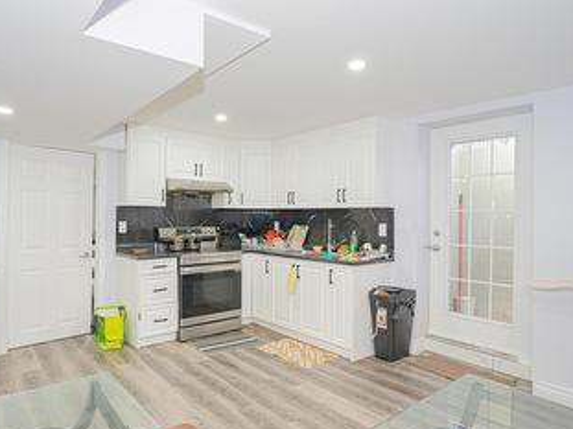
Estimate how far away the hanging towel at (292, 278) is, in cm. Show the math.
Endpoints: (293, 264), (293, 293)
Actual span ≈ 32.0 cm
Apparent span = 293 - 264 = 29 px
Focal length ≈ 380 px
Distance = focal length * actual span / apparent span = 380 * 32.0 / 29 = 419.3 cm
